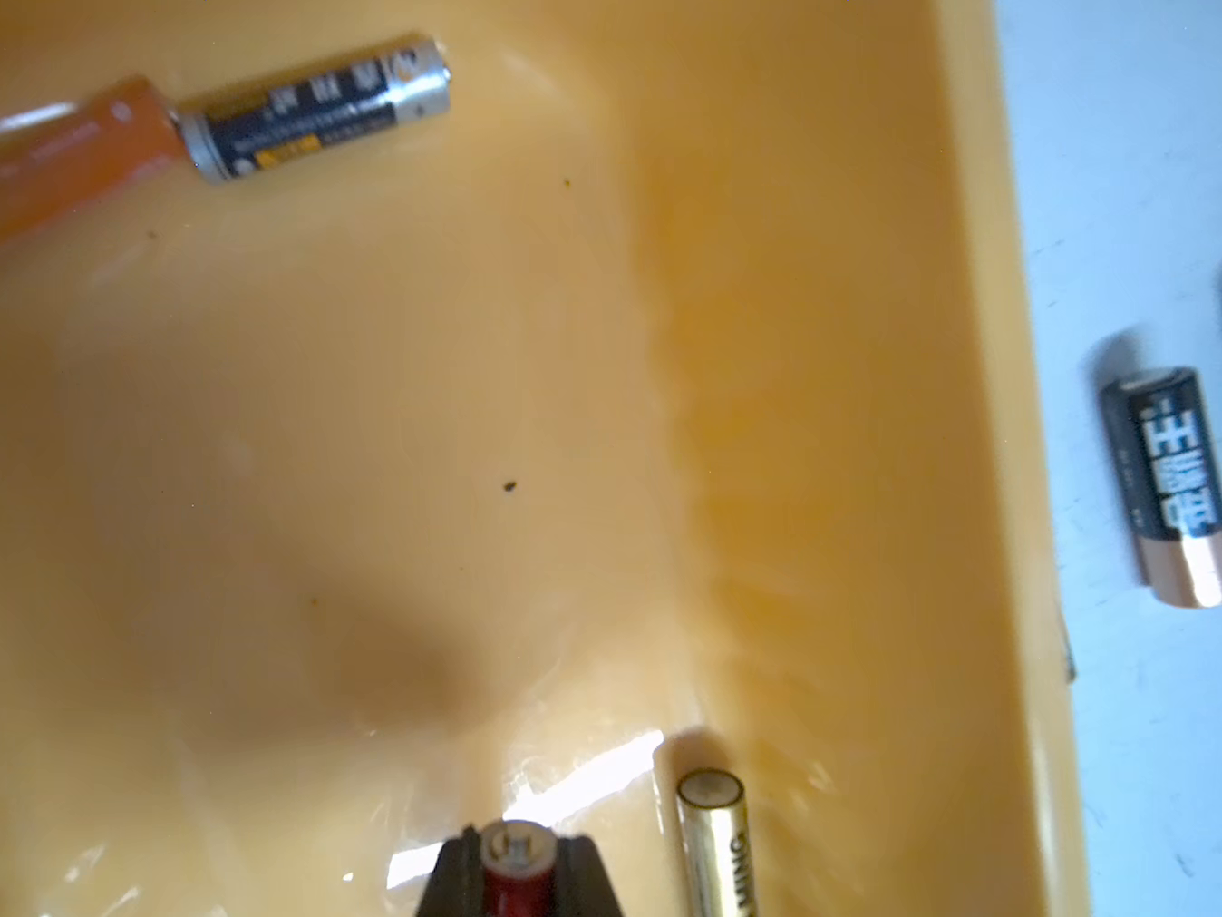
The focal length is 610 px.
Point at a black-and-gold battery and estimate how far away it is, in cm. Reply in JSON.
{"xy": [707, 793], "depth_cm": 12.1}
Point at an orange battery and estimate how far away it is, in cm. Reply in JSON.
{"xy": [109, 143], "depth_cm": 9.3}
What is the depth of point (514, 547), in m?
0.118
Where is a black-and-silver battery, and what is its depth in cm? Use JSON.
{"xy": [266, 128], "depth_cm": 9.5}
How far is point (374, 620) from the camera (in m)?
0.116
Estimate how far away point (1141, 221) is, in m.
0.129
